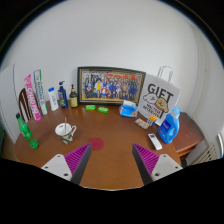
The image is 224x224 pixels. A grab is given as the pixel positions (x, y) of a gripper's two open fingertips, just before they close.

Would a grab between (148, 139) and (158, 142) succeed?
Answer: Yes

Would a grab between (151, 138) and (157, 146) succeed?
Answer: No

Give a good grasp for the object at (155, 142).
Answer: [[147, 140], [158, 138]]

